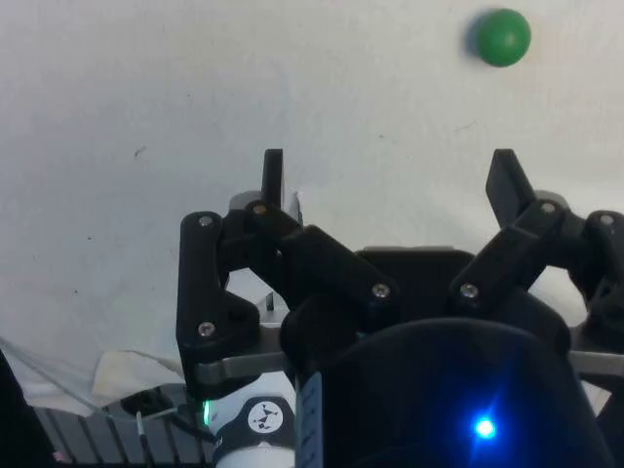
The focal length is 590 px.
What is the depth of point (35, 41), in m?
0.489
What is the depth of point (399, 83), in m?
0.516
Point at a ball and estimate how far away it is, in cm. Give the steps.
Pixel: (504, 37)
Edge pixels: (477, 38), (530, 38)
Span in pixels = 530 − 477 = 53 px
Physical span ≈ 4.0 cm
Depth = focal length × physical span / span in pixels = 590 × 4.0 / 53 = 44.5 cm
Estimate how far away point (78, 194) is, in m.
0.592
